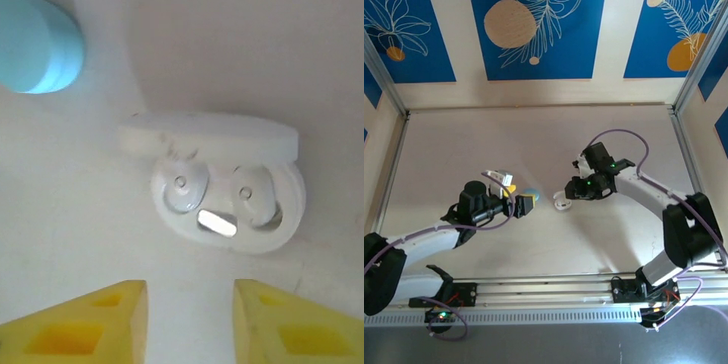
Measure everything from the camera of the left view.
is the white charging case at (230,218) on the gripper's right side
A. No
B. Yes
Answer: B. Yes
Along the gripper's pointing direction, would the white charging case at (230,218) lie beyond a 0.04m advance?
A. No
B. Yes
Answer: B. Yes
